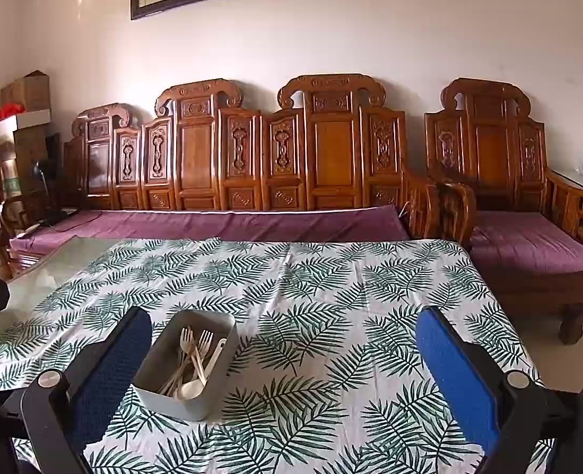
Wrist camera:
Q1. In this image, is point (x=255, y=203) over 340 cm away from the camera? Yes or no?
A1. No.

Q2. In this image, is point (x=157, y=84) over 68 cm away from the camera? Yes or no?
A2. Yes.

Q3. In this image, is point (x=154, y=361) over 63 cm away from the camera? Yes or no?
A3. No.

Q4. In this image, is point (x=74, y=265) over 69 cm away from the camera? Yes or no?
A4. Yes.

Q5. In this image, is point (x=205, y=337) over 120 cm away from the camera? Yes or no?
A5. No.

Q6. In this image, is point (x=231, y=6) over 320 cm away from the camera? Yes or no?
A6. No.

